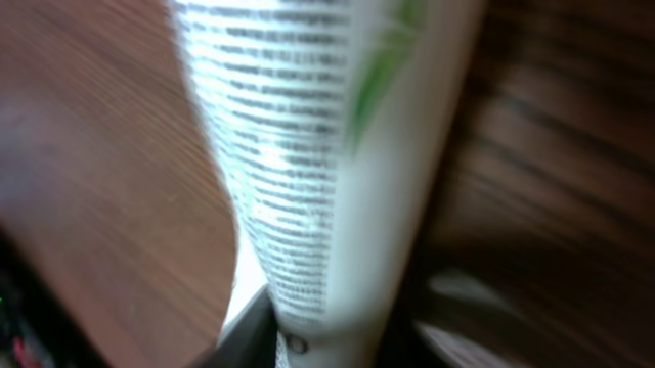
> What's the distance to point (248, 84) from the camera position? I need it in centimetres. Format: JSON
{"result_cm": 6.4}
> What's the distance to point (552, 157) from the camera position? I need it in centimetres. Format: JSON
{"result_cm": 6.4}
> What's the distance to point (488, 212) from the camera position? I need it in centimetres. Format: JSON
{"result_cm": 7.4}
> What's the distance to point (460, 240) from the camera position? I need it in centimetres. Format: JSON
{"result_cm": 8.0}
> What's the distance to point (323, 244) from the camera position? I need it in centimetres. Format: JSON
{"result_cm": 7.4}
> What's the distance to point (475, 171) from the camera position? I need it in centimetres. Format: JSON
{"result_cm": 7.3}
